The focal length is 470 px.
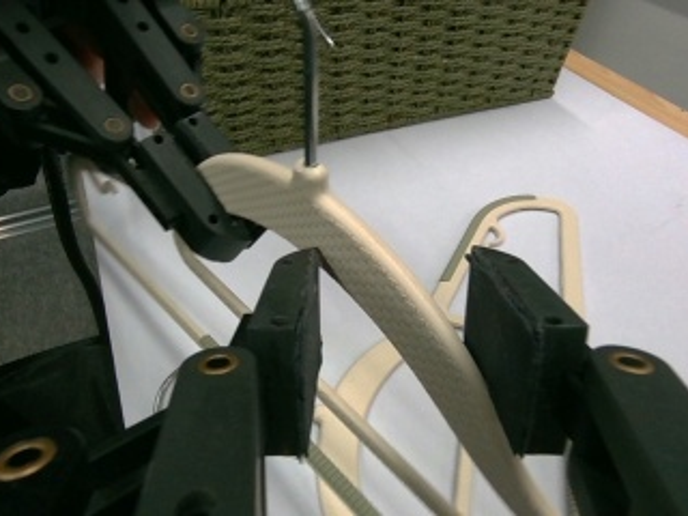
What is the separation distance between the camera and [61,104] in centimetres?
13.4

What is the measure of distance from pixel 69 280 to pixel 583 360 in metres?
1.297

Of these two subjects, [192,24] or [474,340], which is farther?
[192,24]

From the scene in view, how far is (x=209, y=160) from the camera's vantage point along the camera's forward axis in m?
0.142

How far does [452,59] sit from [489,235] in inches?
6.39

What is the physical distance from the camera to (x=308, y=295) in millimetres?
87

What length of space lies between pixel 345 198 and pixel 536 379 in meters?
0.272

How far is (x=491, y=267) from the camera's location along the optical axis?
9.6 cm

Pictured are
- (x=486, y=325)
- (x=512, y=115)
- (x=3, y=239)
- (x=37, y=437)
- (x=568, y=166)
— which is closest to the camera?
(x=37, y=437)

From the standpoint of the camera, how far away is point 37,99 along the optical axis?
13.2cm

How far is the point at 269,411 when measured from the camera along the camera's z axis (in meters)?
0.076

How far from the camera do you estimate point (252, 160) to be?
0.432ft

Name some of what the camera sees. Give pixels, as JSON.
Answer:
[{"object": "metal hook", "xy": [310, 74]}]

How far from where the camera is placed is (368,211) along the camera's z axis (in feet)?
1.080

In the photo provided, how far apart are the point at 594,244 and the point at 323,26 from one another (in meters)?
0.239

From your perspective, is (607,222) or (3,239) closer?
(607,222)

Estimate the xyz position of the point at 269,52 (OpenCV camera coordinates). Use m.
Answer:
(-0.051, -0.141, 0.320)

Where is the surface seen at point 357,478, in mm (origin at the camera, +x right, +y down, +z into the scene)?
(6, 96, 203)
